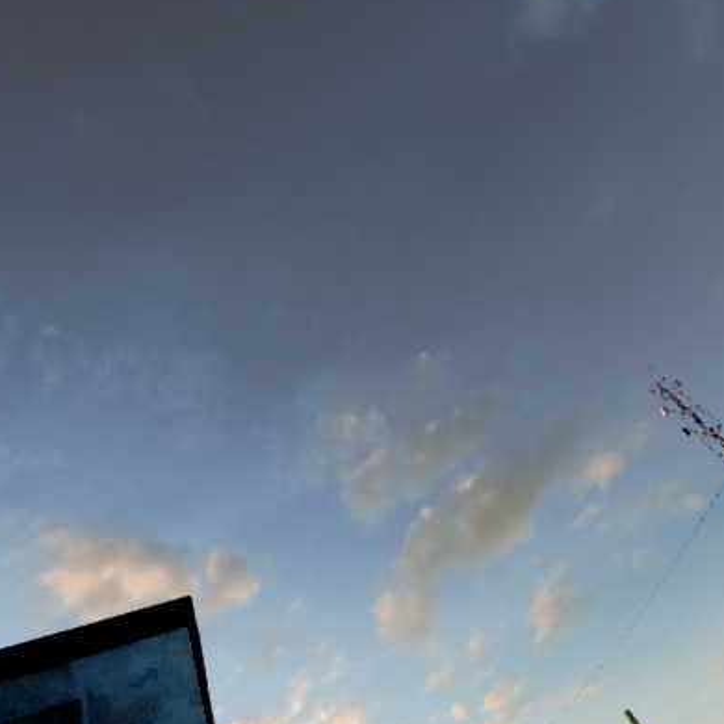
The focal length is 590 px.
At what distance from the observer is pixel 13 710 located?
4.87m

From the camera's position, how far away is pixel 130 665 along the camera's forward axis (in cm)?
520

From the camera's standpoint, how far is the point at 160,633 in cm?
544

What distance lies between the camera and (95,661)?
522 cm
